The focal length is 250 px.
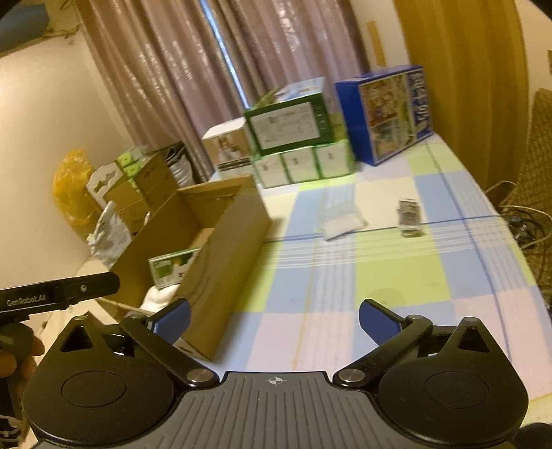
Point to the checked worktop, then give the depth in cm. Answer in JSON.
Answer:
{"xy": [396, 283], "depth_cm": 36.9}

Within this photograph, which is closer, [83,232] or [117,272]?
[117,272]

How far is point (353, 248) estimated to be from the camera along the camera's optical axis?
0.457 m

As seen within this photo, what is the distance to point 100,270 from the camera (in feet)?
4.329

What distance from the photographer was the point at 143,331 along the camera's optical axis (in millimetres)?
76

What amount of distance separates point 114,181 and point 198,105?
2.550 feet

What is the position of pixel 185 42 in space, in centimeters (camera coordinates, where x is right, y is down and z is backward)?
(-59.0, -129.9, -127.2)

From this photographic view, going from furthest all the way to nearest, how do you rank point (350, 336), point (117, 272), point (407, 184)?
point (407, 184)
point (117, 272)
point (350, 336)

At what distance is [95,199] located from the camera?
1.300 metres

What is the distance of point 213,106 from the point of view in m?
1.602

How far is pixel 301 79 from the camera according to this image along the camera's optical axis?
1356mm

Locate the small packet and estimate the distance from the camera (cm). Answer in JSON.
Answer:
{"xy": [410, 218], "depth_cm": 42.7}

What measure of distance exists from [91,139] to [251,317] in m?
2.008

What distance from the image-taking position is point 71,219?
1.331 metres

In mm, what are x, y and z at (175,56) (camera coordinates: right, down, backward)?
(-674, -1229, -1331)

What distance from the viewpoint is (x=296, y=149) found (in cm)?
62.7

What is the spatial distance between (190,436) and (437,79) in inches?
36.59

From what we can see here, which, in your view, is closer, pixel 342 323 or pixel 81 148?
pixel 342 323

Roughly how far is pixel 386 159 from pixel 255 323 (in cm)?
53.7
